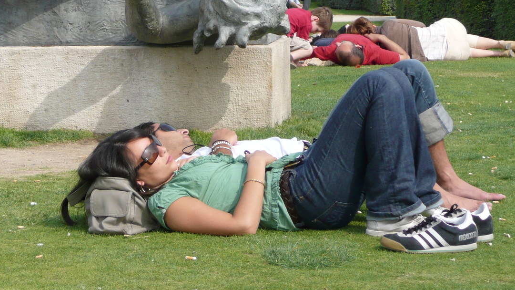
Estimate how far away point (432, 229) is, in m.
3.697
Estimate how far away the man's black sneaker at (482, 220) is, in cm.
377.9
